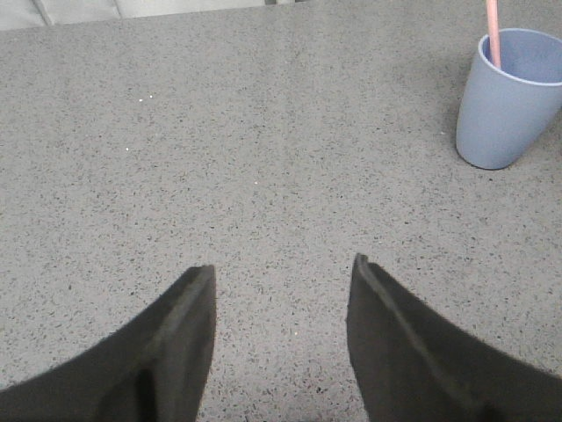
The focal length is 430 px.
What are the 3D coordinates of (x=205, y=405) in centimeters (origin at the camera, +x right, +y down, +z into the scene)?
(-4.9, 13.5, 27.5)

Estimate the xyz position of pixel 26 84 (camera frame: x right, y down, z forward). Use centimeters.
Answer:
(-28.8, -12.0, 49.0)

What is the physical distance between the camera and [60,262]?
1.124 ft

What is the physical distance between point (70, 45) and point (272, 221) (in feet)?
1.23

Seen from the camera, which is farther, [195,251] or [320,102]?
[320,102]

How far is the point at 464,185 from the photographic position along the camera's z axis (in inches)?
15.32

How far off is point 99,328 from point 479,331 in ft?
0.88

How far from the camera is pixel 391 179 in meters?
0.40

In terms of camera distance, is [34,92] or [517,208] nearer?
[517,208]

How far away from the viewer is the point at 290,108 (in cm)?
46.2

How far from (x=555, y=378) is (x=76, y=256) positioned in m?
0.35

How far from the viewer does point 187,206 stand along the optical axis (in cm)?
37.8

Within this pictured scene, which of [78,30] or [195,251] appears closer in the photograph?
[195,251]

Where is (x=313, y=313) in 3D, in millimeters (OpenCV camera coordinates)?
(23, 88, 313)

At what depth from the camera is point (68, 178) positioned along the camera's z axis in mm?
400

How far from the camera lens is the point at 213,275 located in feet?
0.38

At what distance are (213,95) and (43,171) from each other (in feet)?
0.61

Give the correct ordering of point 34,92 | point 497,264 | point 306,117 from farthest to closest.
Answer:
point 34,92
point 306,117
point 497,264

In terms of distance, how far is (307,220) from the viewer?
1.204ft

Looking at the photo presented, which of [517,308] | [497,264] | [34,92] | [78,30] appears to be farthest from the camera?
[78,30]

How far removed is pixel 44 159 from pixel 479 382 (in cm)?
43.8

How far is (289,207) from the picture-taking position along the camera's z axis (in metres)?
0.38

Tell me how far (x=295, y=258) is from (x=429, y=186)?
0.14m
